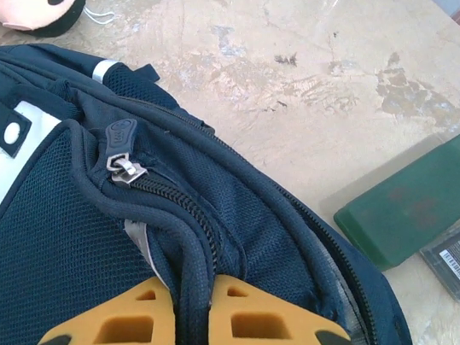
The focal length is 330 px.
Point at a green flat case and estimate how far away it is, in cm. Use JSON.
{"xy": [407, 201], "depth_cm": 33.3}
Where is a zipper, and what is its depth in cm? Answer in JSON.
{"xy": [125, 170], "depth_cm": 10.8}
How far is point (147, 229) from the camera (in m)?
0.090
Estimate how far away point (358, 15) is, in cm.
49.4
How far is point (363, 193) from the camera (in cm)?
33.3
